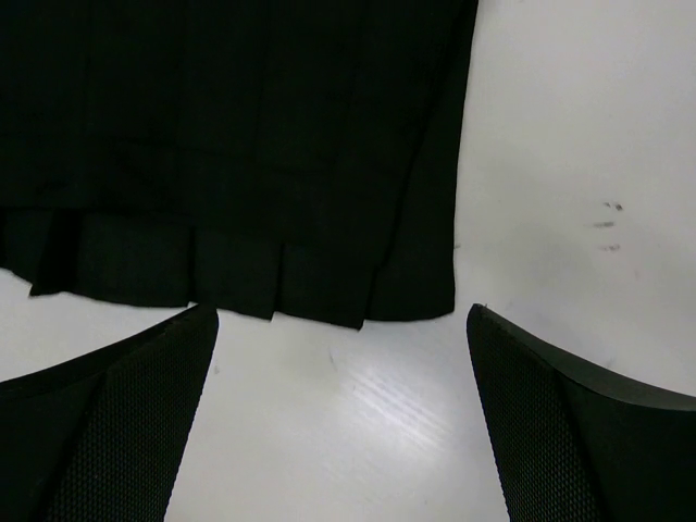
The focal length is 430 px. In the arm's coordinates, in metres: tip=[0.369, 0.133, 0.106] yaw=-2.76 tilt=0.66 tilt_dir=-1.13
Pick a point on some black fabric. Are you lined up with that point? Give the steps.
Black fabric: at (247, 157)
Where the gripper would land, going straight down: (355, 260)
Offset right in the picture ≈ -0.056 m
Offset up in the picture ≈ 0.055 m
Picture right, in the arm's axes = (cos(yaw), sin(yaw)) = (cos(-2.76), sin(-2.76)) = (-0.928, -0.372)
Picture up, in the arm's axes = (-sin(yaw), cos(yaw)) = (0.372, -0.928)
Move = offset right × picture right + offset up × picture up = -0.056 × (-0.928, -0.372) + 0.055 × (0.372, -0.928) = (0.072, -0.030) m
New position = tip + move = (0.369, 0.133) + (0.072, -0.030) = (0.441, 0.103) m
Distance to move = √(0.072² + (-0.030)²) = 0.078 m
Lined up (within 0.02 m)? 0.078 ≥ 0.02, so no
